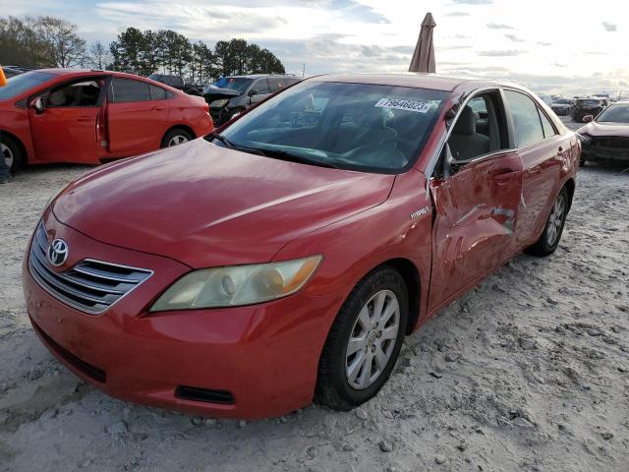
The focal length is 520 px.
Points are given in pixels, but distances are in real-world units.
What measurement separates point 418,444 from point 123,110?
21.3 feet

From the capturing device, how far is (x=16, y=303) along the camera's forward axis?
3307 mm

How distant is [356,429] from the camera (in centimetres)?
236

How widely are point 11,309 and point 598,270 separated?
448 cm

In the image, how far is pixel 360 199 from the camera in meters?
2.37

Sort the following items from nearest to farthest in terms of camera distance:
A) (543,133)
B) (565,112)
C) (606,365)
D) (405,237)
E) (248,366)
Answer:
(248,366)
(405,237)
(606,365)
(543,133)
(565,112)

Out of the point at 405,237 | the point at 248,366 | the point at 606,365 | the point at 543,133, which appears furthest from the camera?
the point at 543,133

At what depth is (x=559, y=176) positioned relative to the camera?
14.3 feet

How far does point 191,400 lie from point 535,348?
84.5 inches

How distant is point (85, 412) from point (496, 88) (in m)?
3.14

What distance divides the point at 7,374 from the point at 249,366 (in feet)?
4.78

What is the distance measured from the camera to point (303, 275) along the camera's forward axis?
1.99 metres

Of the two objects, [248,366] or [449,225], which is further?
[449,225]

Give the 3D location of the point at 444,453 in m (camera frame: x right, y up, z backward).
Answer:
(0.56, -0.94, -2.24)

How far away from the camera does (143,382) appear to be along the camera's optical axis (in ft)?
6.49

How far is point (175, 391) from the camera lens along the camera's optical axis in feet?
6.49

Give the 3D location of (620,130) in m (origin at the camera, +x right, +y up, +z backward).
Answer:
(5.71, 1.97, -9.75)

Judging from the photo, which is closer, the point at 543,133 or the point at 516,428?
the point at 516,428

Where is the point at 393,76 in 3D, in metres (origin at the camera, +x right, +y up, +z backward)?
(0.54, 1.08, -3.54)

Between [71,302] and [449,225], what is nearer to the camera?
[71,302]

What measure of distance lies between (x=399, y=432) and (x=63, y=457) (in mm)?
1415

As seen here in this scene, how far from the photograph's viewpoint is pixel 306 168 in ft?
8.84

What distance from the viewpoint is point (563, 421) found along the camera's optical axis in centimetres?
250
